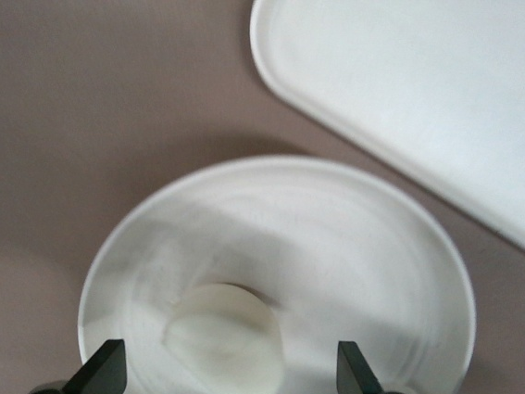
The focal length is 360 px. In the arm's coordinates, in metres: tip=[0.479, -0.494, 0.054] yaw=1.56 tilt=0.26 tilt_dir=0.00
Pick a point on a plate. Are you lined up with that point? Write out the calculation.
Plate: at (346, 259)
Spot straight below the gripper: (234, 318)
Error right in the image ≈ 0.063 m
Error up in the image ≈ 0.028 m
Image right, in the arm's axes = (cos(yaw), sin(yaw)) = (cos(1.56), sin(1.56)) = (0.011, 1.000)
Image up, in the arm's axes = (-sin(yaw), cos(yaw)) = (-1.000, 0.011)
Move = error right × image right + error up × image up = 0.063 × (0.011, 1.000) + 0.028 × (-1.000, 0.011) = (-0.027, 0.063) m
Target = tip + move = (0.479, -0.494) + (-0.027, 0.063) = (0.452, -0.431) m
Length of the move = √((-0.027)² + 0.063²) = 0.069 m
Lined up (within 0.02 m)? 0.069 ≥ 0.02, so no
